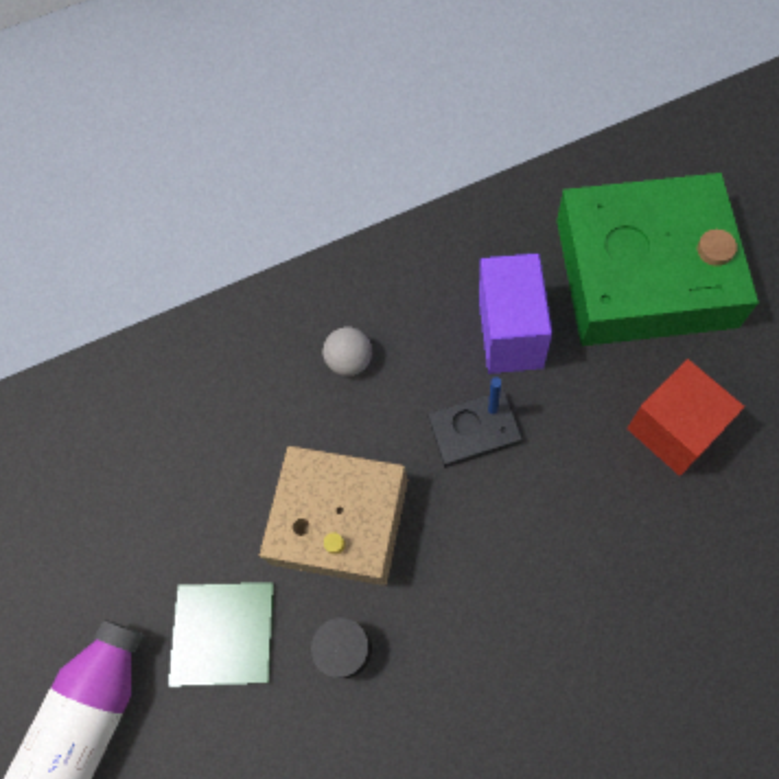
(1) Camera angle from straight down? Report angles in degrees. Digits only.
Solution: 21
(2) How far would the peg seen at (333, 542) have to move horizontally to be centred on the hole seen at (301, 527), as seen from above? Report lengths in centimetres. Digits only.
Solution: 2.9
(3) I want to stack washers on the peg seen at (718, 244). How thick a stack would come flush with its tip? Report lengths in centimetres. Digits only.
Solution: 0.9
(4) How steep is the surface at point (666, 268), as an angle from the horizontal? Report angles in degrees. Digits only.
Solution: 0
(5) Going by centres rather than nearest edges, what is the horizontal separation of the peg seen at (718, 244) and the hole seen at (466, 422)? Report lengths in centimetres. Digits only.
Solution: 24.8
